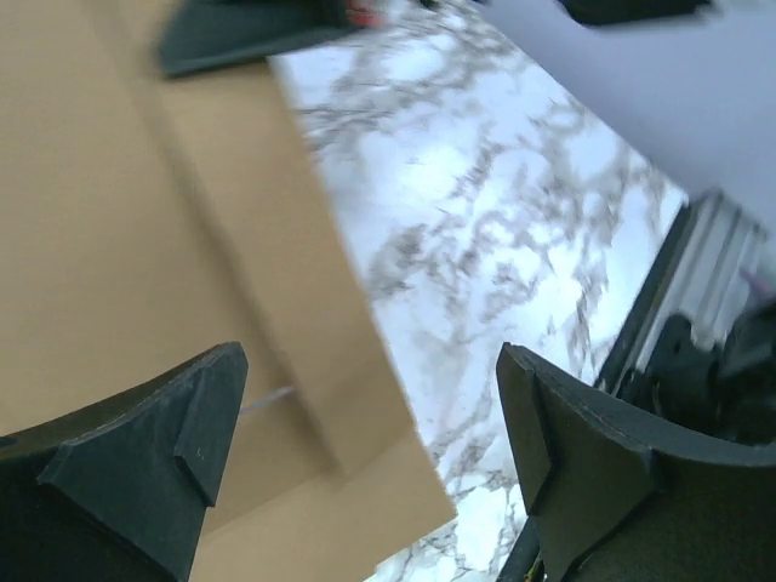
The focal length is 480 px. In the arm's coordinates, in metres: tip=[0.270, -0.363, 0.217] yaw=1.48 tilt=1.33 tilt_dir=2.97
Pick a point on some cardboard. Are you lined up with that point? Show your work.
Cardboard: pixel (167, 229)
Going straight down, the gripper lands at: (303, 426)
Offset right in the picture ~ -0.078 m
Offset up in the picture ~ 0.073 m
Picture right, in the arm's axes = (cos(yaw), sin(yaw)) = (cos(1.48), sin(1.48)) = (0.091, 0.996)
Picture up, in the arm's axes = (-sin(yaw), cos(yaw)) = (-0.996, 0.091)
Move = offset right * picture right + offset up * picture up = -0.078 * (0.091, 0.996) + 0.073 * (-0.996, 0.091) = (-0.080, -0.071) m
Target = tip + move = (0.270, -0.363) + (-0.080, -0.071) = (0.190, -0.434) m
Distance to move = sqrt((-0.080)**2 + (-0.071)**2) = 0.107 m
Lined up (within 0.02 m)? 0.107 >= 0.02, so no
